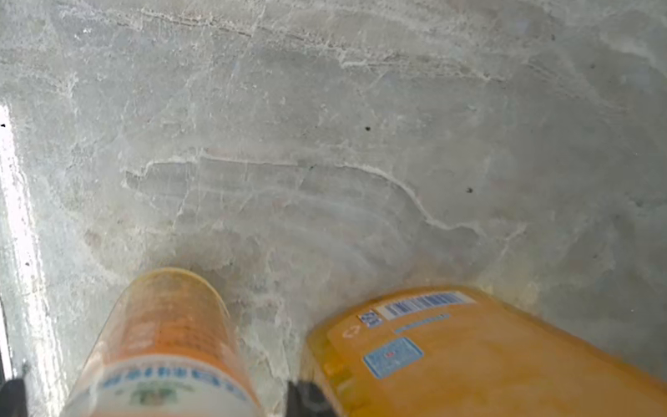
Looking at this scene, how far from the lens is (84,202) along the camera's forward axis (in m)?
0.255

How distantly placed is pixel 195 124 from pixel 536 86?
16.4cm

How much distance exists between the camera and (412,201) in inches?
11.44

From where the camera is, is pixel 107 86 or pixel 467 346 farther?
pixel 107 86

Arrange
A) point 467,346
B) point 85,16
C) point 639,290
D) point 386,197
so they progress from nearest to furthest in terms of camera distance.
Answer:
point 467,346 → point 85,16 → point 386,197 → point 639,290

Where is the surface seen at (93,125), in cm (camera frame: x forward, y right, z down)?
(25.2, -11.5, -3.5)

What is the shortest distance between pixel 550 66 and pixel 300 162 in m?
0.127

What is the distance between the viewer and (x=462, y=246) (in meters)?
0.298

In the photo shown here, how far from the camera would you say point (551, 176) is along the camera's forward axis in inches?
11.98

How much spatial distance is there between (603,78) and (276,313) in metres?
0.187

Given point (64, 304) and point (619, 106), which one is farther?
point (619, 106)

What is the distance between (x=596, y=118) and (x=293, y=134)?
0.143m

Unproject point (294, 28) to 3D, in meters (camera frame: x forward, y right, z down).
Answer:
(0.270, -0.019, -0.081)

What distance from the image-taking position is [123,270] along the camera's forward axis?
0.862 feet

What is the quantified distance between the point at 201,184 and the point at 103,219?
0.164 ft

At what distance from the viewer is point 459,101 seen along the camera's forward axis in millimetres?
291

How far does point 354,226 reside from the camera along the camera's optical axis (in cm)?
28.5

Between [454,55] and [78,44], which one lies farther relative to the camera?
[454,55]

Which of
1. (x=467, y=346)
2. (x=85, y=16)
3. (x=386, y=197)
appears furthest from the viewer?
(x=386, y=197)

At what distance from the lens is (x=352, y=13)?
0.276m

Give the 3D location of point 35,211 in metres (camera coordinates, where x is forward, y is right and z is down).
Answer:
(0.250, -0.142, 0.004)

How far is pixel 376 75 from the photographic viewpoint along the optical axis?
28.1 centimetres

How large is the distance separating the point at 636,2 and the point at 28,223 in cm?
30.9
